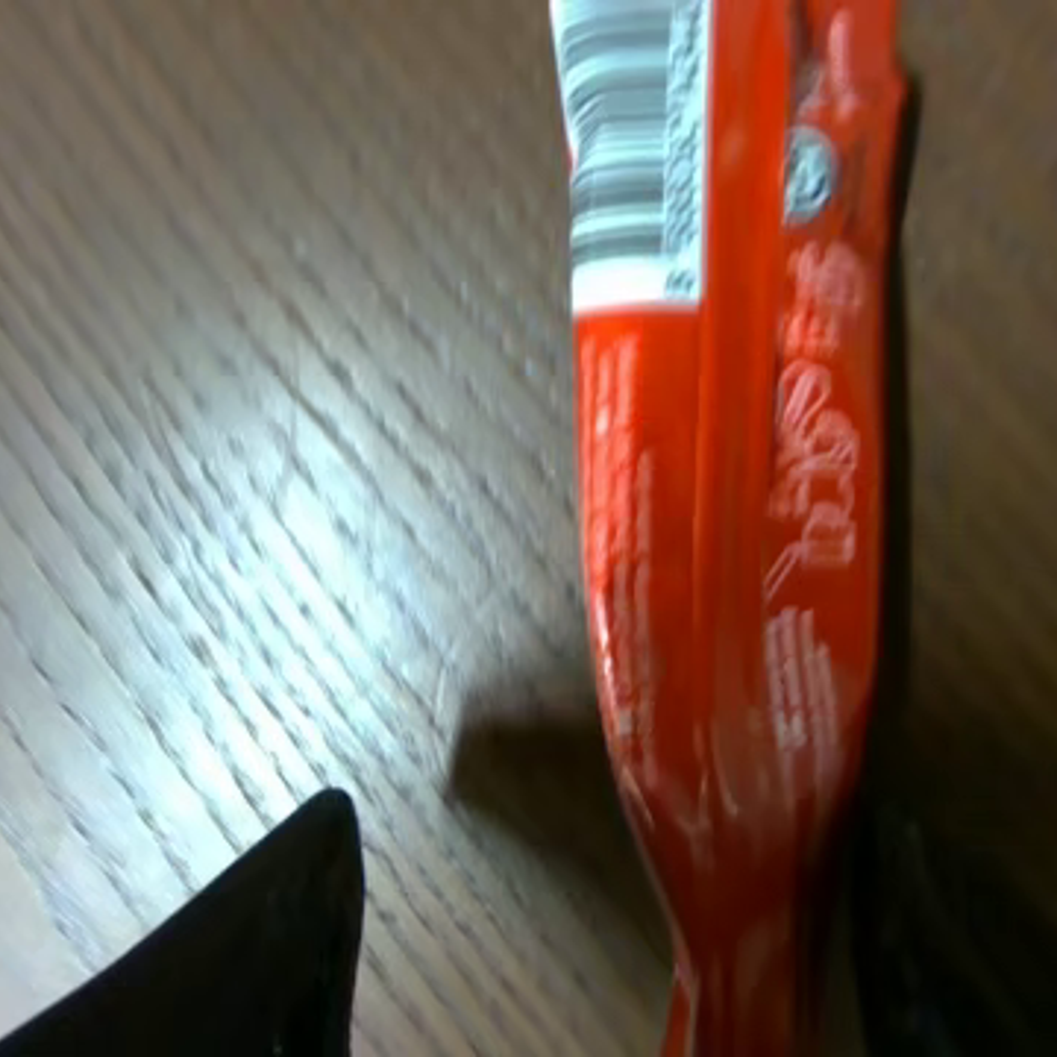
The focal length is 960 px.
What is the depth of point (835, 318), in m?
0.085
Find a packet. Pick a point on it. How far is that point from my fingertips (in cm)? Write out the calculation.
Where the fingertips would meet: pixel (585, 874), depth ≈ 9.5 cm
Packet: pixel (729, 92), depth ≈ 8.3 cm
Ahead = object depth - fingertip depth = 8.3 - 9.5 = -1.2 cm
Right of the fingertips ≈ 1.3 cm
Down from the fingertips ≈ -7.3 cm
Total distance = √(ahead² + right² + down²) = √((-1.2)² + 1.3² + (-7.3)²) = 7.5 cm
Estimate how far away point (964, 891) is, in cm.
7.0
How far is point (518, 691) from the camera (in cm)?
10.6
